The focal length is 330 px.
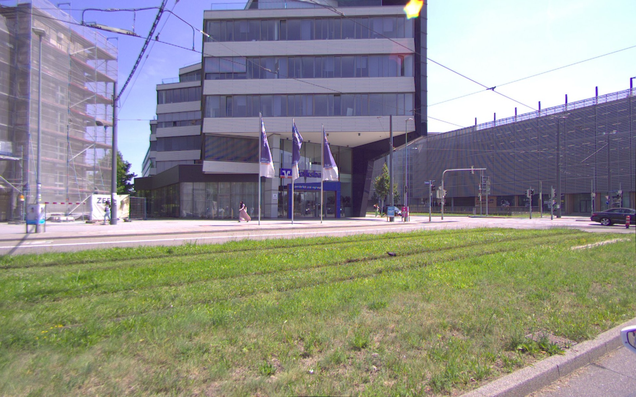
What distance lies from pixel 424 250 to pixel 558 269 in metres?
3.35

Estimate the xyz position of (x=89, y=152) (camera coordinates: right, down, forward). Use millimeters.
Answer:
(-19350, -3947, 27372)

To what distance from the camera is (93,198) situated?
22.9 m

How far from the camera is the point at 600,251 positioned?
9513 millimetres

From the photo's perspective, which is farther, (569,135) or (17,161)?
(569,135)

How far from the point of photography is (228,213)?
33.2m

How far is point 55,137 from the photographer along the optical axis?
26.2 meters

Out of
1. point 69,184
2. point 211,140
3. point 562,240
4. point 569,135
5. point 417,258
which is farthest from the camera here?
point 569,135

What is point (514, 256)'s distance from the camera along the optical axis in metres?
7.66

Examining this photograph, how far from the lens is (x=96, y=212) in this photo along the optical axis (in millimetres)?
23253

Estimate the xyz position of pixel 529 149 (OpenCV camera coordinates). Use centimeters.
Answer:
(4939, -1165, 7698)

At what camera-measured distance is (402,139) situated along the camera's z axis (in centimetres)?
3265

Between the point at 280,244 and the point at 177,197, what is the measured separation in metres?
27.6

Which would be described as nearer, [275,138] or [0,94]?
[0,94]

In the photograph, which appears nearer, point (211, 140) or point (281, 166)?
point (211, 140)

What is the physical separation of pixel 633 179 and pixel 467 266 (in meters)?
78.6

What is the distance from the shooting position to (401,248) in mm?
9932

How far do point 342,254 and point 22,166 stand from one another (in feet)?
90.2

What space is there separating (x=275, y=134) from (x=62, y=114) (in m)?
17.8

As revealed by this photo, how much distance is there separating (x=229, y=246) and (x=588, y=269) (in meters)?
9.46

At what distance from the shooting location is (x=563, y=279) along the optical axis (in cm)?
595

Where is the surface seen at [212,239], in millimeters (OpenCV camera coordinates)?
(-4312, 1490, 12996)

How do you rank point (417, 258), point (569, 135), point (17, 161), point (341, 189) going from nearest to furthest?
1. point (417, 258)
2. point (17, 161)
3. point (341, 189)
4. point (569, 135)
